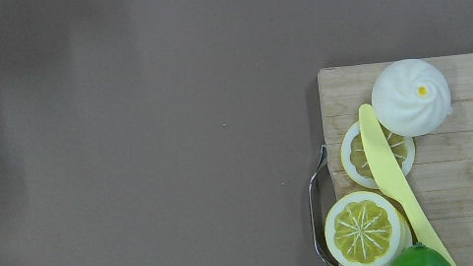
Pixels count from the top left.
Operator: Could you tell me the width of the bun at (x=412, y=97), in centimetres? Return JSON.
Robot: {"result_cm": 5.7}
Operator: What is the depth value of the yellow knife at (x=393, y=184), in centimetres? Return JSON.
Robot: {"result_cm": 35.5}
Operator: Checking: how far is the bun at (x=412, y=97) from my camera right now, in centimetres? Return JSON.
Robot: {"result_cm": 33.4}
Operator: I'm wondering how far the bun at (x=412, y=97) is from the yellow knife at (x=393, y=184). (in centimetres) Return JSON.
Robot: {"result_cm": 7.0}
